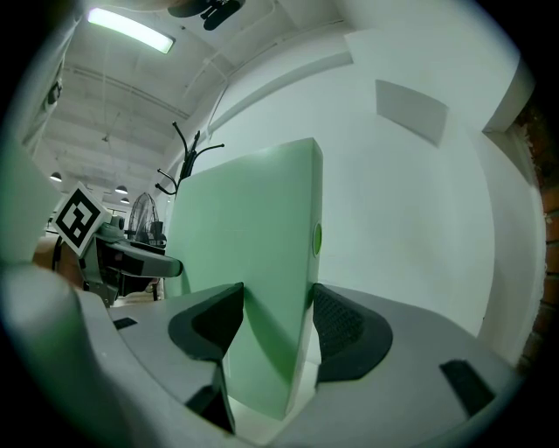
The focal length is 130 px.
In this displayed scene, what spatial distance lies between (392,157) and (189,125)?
2818mm

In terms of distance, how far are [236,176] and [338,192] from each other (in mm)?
353

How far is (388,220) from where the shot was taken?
29.8 centimetres

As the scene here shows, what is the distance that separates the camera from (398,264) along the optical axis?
0.868ft

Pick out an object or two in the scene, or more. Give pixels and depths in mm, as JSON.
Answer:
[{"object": "folder", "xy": [249, 235], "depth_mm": 107}]

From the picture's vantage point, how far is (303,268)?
0.088 meters

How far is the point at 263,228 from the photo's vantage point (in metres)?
0.103

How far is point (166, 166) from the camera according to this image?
2136 mm

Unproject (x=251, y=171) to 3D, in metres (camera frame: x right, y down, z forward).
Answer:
(-0.026, -0.045, 0.117)

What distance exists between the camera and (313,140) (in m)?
0.103

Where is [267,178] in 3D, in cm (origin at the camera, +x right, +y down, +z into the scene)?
(-1.0, -3.5, 11.0)

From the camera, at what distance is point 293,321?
80 mm

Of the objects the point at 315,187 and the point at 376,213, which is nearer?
the point at 315,187

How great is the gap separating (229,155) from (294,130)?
0.481m

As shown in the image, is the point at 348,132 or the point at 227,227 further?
the point at 348,132

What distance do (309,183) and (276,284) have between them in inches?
3.17

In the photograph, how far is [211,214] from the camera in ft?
0.417

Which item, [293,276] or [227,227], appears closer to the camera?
[293,276]
